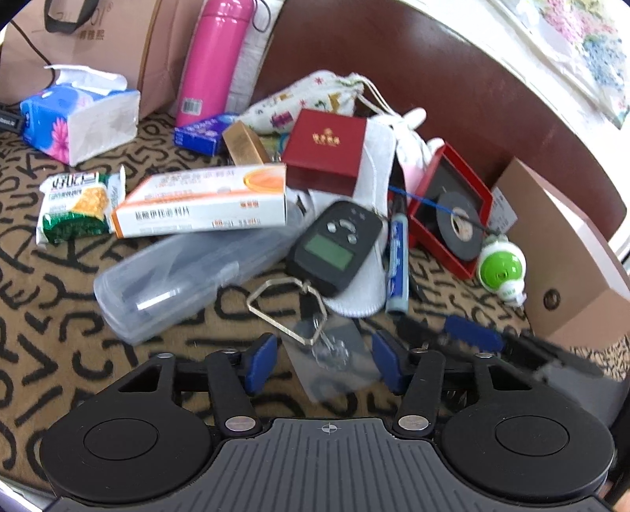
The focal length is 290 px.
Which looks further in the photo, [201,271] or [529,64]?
[529,64]

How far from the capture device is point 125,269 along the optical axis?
0.133 meters

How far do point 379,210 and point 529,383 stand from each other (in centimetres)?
22.1

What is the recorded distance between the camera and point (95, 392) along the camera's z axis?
10.7cm

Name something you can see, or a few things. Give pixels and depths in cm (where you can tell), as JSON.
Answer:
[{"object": "small clear plastic bag", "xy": [334, 355]}, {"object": "black hand scale", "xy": [334, 248], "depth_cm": 20.8}, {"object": "red gift box", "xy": [326, 151], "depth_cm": 24.5}, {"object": "clear case", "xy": [189, 276]}, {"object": "medicine box", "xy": [204, 206], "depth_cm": 15.7}]

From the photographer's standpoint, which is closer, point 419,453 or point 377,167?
point 419,453

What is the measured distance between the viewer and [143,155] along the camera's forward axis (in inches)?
9.46

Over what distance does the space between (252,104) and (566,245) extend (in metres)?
0.444

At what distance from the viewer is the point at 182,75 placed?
0.963 feet

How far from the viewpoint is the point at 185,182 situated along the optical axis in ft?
0.582

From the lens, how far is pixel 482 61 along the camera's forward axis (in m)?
0.293

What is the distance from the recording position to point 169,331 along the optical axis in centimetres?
15.0

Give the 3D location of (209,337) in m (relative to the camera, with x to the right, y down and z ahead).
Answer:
(-0.068, 0.041, 0.158)

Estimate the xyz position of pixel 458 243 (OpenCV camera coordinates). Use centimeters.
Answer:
(13.8, -2.5, 28.5)

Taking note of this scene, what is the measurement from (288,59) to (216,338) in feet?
1.131

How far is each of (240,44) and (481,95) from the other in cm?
33.6

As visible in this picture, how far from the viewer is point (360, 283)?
222mm

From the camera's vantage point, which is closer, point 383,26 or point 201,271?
point 201,271
